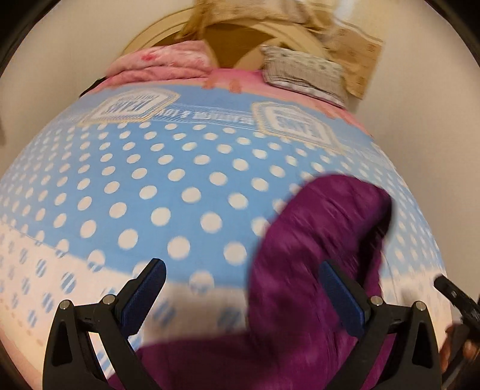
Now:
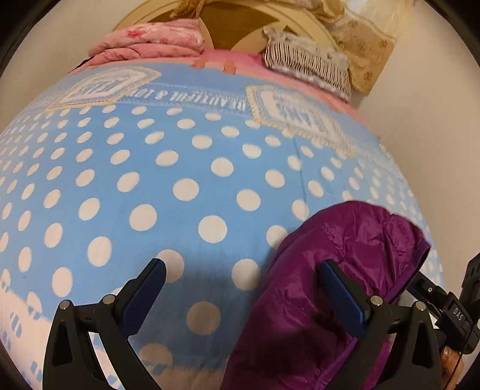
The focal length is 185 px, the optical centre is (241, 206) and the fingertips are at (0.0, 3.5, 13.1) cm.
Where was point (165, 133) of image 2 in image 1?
[197, 143]
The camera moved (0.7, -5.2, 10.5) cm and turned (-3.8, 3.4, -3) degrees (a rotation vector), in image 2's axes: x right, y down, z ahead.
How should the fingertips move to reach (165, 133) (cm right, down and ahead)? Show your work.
Match in image 1: (197, 143)
Lens distortion: too large to triangulate
Estimated depth: about 25.6 cm
Right of the camera: about -12.0 cm
Down from the camera: about -11.5 cm
From the fingertips = (right, down, depth) - fingertips = (-12.0, -11.5, 25.6) - (0.0, 3.5, 13.1) = (-12.0, -15.0, 12.5) cm
Would closing now pinch that exact spot? no
